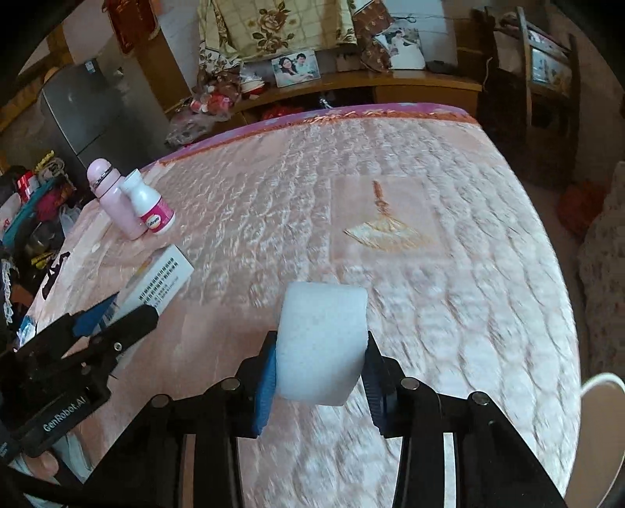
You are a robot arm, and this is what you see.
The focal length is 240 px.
how far away is pixel (423, 167) from the camera in this shot
10.0 in

Pick the nearer of pixel (165, 387) and pixel (119, 219).
pixel (165, 387)

i need the depth for pixel (361, 71)
38.2 in

At what distance from the camera does pixel (353, 327) appear?
4.2 in

Depth of pixel (242, 231) from the viewer?
10.2 in

